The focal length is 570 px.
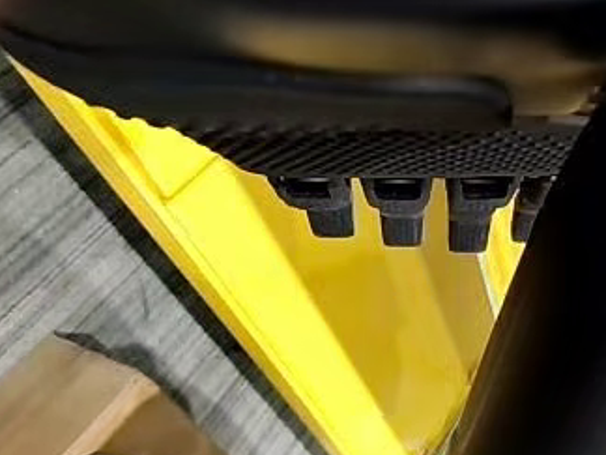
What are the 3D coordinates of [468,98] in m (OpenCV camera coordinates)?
(0.019, -0.015, 0.065)

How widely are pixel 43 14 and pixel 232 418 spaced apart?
38.46 inches

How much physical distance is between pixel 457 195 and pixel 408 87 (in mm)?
66

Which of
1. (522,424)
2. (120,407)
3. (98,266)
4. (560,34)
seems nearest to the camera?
(560,34)

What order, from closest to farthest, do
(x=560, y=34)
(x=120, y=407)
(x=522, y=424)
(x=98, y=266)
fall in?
(x=560, y=34), (x=522, y=424), (x=120, y=407), (x=98, y=266)

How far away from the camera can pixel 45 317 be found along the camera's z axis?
75.9 centimetres

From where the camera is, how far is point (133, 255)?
82.5 centimetres

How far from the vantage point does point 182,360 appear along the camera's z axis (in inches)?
35.20

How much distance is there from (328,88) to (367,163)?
3.7cm

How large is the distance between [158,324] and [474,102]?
0.84 metres

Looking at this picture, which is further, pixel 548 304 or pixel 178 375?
pixel 178 375

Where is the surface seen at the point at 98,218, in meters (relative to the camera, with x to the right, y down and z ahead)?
(-0.242, -0.007, 0.787)

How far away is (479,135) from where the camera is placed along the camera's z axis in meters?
0.08

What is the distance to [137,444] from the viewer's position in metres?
0.60

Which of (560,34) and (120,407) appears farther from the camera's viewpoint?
(120,407)

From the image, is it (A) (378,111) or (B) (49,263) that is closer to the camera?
(A) (378,111)

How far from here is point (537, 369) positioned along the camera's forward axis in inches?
2.97

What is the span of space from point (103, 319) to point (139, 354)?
7.5cm

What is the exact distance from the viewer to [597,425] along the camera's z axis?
7.0cm

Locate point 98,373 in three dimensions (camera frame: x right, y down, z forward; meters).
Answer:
(-0.212, 0.159, 0.666)

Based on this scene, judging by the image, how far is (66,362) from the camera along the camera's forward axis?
702 mm

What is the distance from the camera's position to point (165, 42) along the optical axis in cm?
6.3

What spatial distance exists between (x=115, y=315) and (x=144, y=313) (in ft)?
0.13
